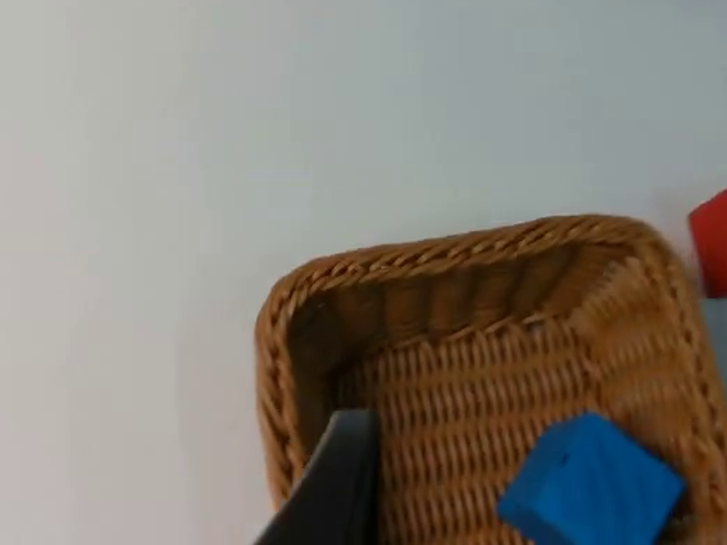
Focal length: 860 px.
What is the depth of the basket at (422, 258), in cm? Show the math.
True size ≈ 20.1 cm
Opposite edges: (257, 379), (720, 379)
Size in pixels = 720 - 257 = 463 px
Distance = focal length × true size / size in pixels = 860 × 20.1 / 463 = 37.3 cm
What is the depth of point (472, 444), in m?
0.412
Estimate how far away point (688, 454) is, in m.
0.386
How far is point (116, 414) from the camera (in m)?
0.398
